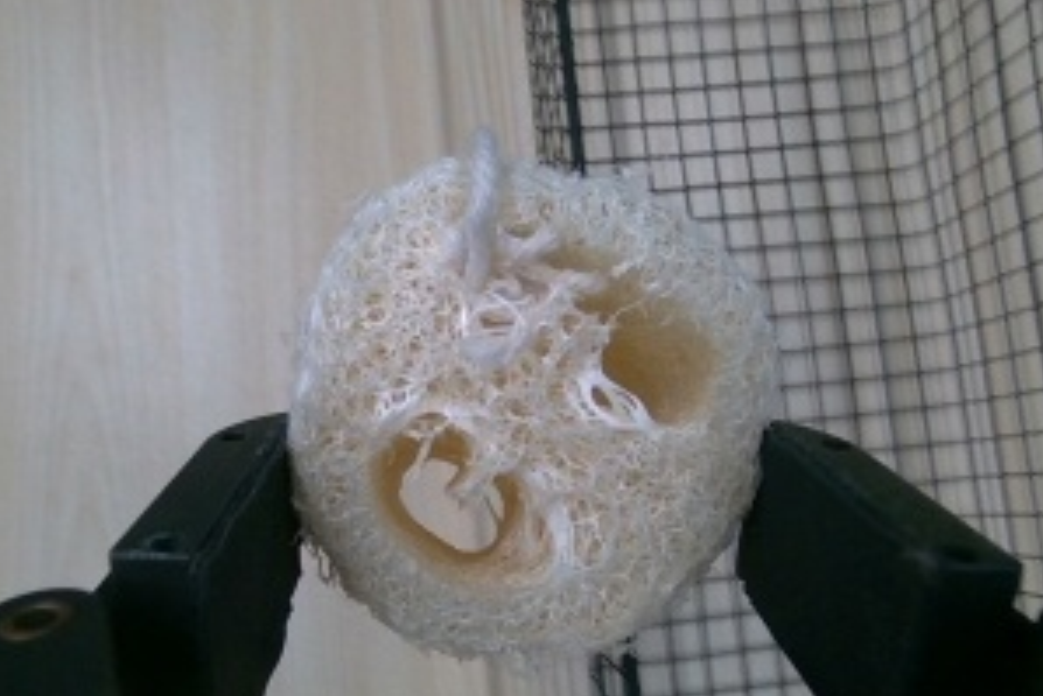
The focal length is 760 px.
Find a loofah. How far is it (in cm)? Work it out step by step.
Location: (533, 386)
Endpoints: (445, 653), (606, 179)
Size in pixels = sqrt((606 - 445)^2 + (653 - 179)^2) = 501 px
Real size ≈ 5.8 cm
Distance from the camera = focal length * real size / size in pixels = 760 * 5.8 / 501 = 8.8 cm
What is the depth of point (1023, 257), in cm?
28.3
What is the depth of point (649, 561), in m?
0.086
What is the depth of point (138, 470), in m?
0.271
